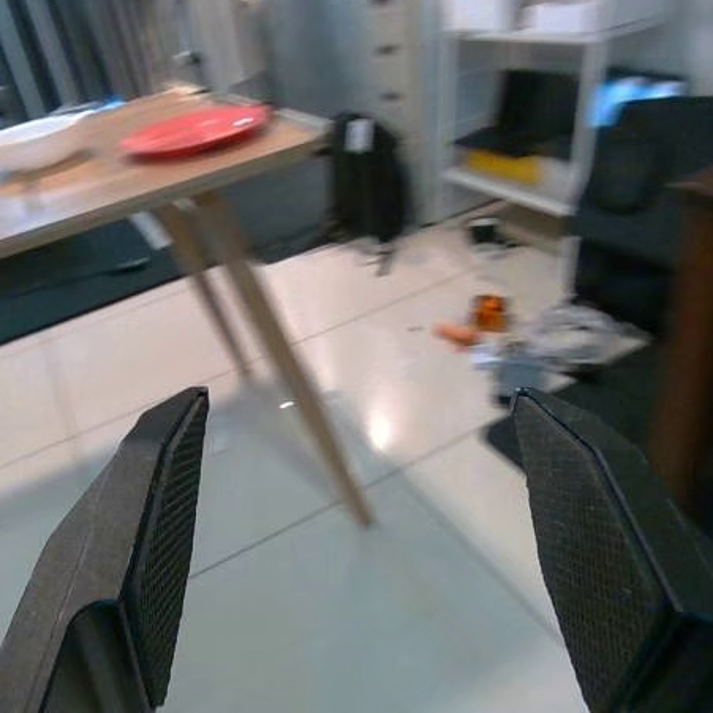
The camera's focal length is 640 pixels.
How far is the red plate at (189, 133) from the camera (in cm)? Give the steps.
Actual span ≈ 19.5 cm
Edges: (125, 152), (271, 111)
Span in pixels = √((271 − 125)² + (152 − 111)²) = 152 px
Depth = focal length × actual span / span in pixels = 640 × 19.5 / 152 = 82.1 cm
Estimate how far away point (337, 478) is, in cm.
100.9
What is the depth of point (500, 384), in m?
1.263
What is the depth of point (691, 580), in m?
0.066
